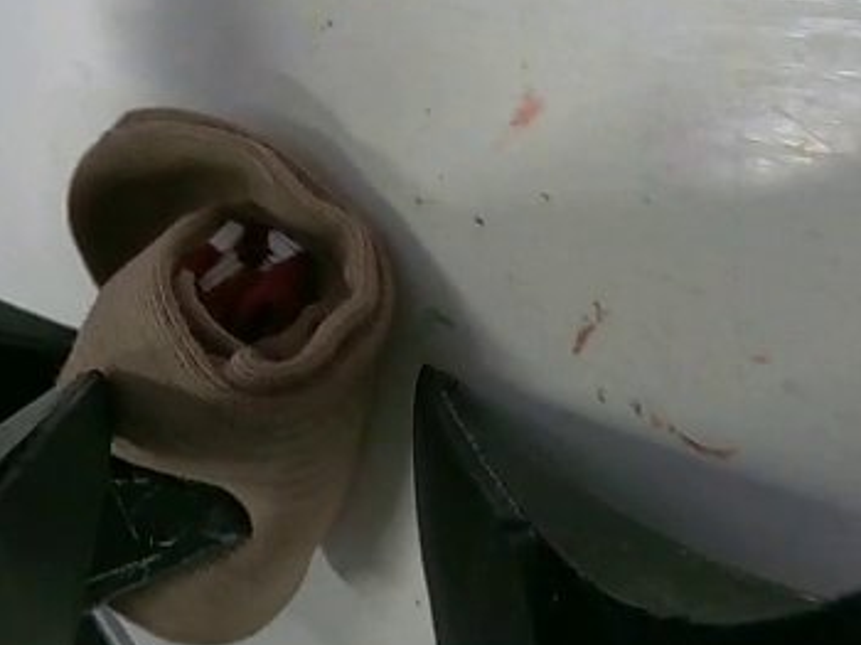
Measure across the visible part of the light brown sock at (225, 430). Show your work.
Actual size ~ 9.4 cm
Opposite edges: (220, 644), (234, 127)
Apparent size = sqrt((234 - 220)**2 + (644 - 127)**2) = 517 px
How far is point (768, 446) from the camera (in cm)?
9.8
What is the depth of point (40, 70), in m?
0.288
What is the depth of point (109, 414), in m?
0.150
